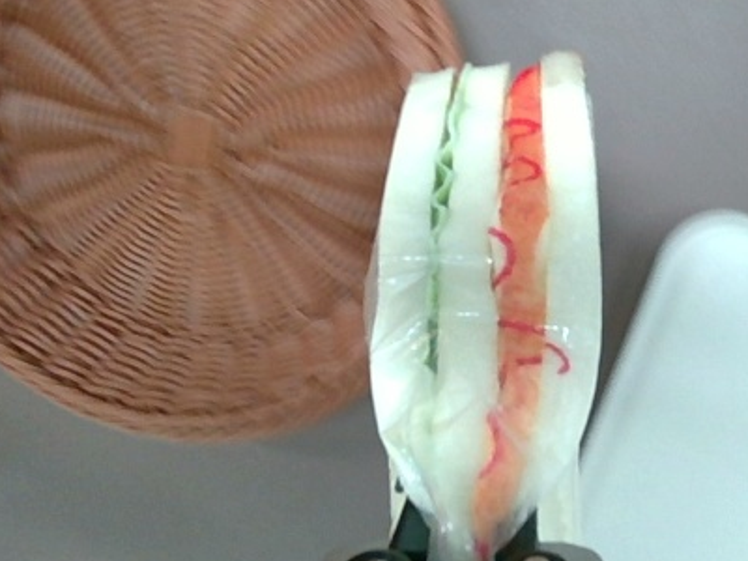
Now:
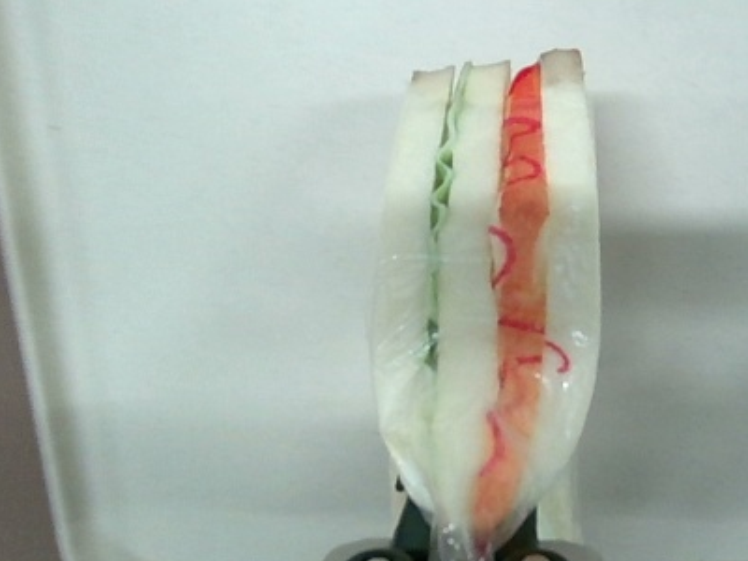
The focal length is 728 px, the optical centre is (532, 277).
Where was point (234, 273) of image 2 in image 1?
[712, 449]
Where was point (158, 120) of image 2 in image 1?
[715, 354]
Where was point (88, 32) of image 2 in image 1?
[702, 296]
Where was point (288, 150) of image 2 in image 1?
out of view
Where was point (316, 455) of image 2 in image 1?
out of view
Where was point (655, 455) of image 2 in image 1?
out of view
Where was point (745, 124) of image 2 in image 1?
out of view
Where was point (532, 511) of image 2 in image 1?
on the gripper
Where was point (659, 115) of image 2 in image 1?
out of view
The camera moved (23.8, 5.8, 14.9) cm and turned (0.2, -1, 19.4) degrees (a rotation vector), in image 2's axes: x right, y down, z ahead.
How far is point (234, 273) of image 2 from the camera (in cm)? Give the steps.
In image 1: (712, 449)
Lens distortion: small
Corrected for the turn = (712, 449) rotated by (-0.2, 1, -19.4) degrees = (773, 380)
Disparity in x = 773 - 234 = 539 px
Pixels from centre = 773 - 532 = 241 px
Depth = (focal length * move right - pixels from centre * move ahead) / disparity = (728 * 23.8 - 241 * 14.9) / 539 = (17326.4 - 3590.9) / 539 = 13735.5 / 539 = 25.5 cm
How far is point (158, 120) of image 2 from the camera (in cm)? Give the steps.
In image 1: (715, 354)
Lens distortion: small
Corrected for the turn = (715, 354) rotated by (-0.2, 1, -19.4) degrees = (744, 289)
Disparity in x = 744 - 158 = 586 px
Pixels from centre = 744 - 532 = 212 px
Depth = (focal length * move right - pixels from centre * move ahead) / disparity = (728 * 23.8 - 212 * 14.9) / 586 = (17326.4 - 3158.8) / 586 = 14167.6 / 586 = 24.2 cm
